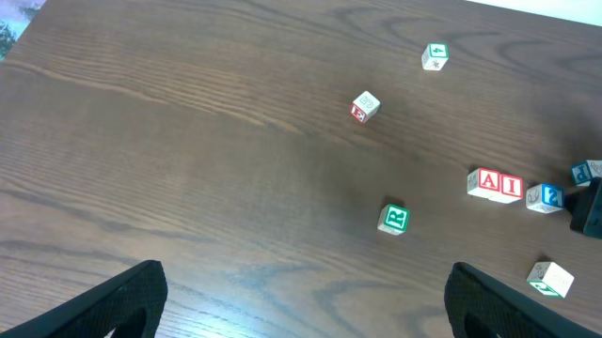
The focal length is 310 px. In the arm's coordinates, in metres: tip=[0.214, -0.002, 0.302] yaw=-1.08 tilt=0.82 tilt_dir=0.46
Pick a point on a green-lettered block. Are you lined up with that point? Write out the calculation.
Green-lettered block: at (393, 220)
Where the gripper would land, going straight down: (291, 283)
Gap right in the image ≈ 0.128 m
Gap up in the image ≈ 0.078 m
Image right, in the arm's axes = (cos(yaw), sin(yaw)) = (cos(-1.08), sin(-1.08)) = (0.471, -0.882)
Image up, in the arm's axes = (-sin(yaw), cos(yaw)) = (0.882, 0.471)
Move = gap right × image right + gap up × image up = 0.128 × (0.471, -0.882) + 0.078 × (0.882, 0.471) = (0.129, -0.076) m
New position = tip + move = (0.214, -0.002) + (0.129, -0.076) = (0.343, -0.078) m
Distance to move = √(0.129² + (-0.076)²) = 0.150 m
Lined up (within 0.02 m)? 0.150 ≥ 0.02, so no
